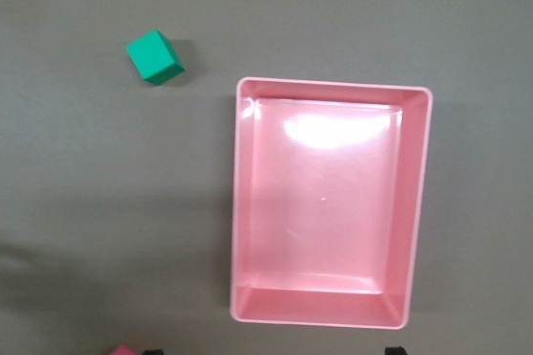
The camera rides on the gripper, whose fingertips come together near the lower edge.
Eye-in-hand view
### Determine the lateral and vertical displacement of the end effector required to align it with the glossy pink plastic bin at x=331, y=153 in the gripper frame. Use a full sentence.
The sideways and vertical offset from the gripper's axis to the glossy pink plastic bin at x=331, y=153 is 6.2 centimetres to the right and 10.9 centimetres up.

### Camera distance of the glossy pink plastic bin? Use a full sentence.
The distance between the camera and the glossy pink plastic bin comes out to 56.6 centimetres.

